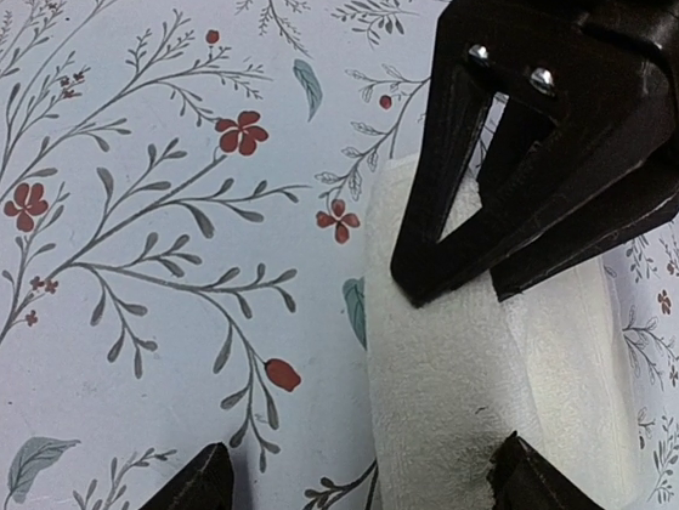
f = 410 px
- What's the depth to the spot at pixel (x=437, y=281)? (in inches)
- Roughly 3.9 inches.
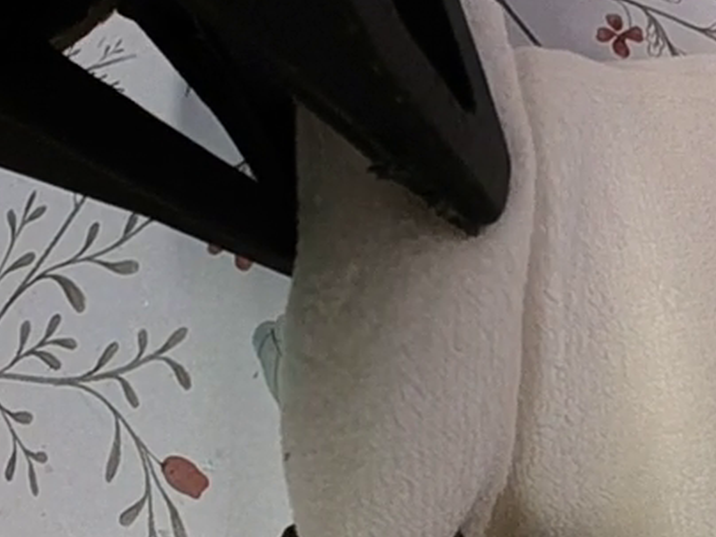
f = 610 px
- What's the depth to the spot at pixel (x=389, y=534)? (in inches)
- Roughly 3.2 inches.
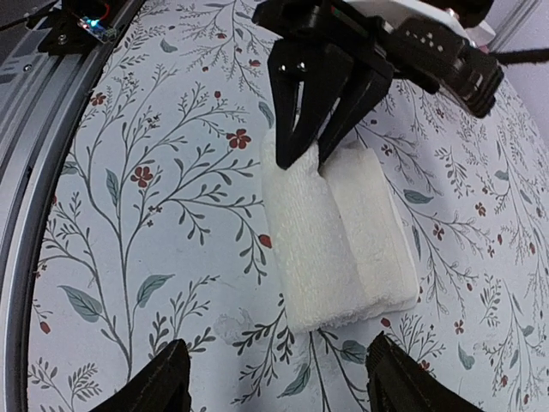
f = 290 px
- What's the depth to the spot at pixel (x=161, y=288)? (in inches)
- Roughly 6.3 inches.
